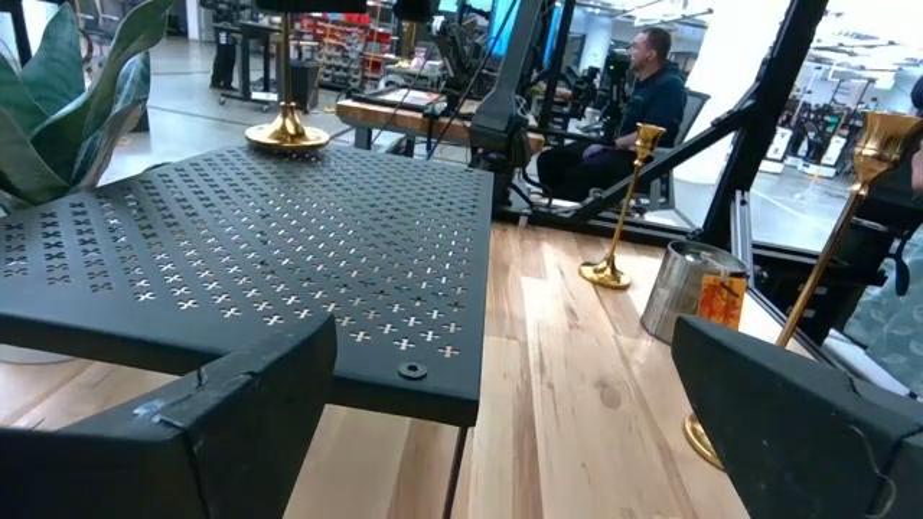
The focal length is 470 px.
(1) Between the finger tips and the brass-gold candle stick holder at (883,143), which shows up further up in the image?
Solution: the brass-gold candle stick holder at (883,143)
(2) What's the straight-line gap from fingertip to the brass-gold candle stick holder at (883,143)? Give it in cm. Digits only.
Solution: 34.5
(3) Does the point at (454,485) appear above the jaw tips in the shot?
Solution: no
